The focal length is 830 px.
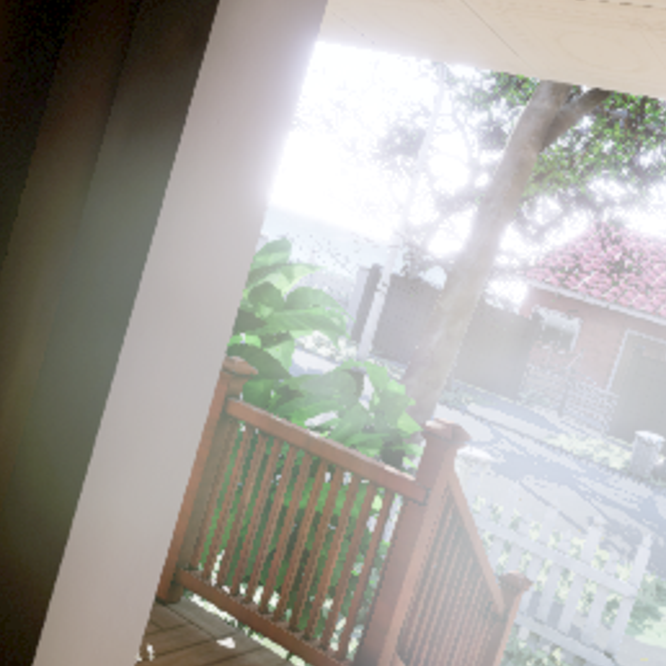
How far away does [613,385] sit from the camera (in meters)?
27.0

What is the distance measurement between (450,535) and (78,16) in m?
2.59

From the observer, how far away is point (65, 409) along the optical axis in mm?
1015

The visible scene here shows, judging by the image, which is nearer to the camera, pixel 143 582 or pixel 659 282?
pixel 143 582

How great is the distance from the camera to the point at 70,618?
102 cm

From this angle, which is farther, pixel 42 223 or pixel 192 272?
pixel 42 223

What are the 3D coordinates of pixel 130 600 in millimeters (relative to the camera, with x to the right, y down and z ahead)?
(-240, 334, 1084)

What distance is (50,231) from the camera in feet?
3.56

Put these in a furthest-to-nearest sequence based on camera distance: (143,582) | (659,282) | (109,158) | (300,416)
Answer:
1. (659,282)
2. (300,416)
3. (143,582)
4. (109,158)

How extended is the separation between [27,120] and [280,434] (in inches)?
95.1

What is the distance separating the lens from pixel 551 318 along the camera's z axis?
2867 centimetres

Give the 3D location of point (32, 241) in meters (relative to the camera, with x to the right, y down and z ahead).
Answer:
(-0.35, -0.11, 1.10)

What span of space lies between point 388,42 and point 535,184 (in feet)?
34.2

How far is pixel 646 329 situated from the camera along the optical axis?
1040 inches

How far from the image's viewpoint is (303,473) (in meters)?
3.35

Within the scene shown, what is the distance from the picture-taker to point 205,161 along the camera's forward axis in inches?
38.6

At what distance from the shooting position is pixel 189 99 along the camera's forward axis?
37.2 inches

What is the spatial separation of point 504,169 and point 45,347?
9.89 m

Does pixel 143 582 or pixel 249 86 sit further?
pixel 143 582

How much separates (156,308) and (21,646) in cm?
42

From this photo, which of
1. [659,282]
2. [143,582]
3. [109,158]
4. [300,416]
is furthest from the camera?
[659,282]

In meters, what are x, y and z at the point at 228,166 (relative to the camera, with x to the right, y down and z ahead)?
(-0.11, -0.19, 1.01)

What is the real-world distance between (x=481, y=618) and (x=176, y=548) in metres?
1.39
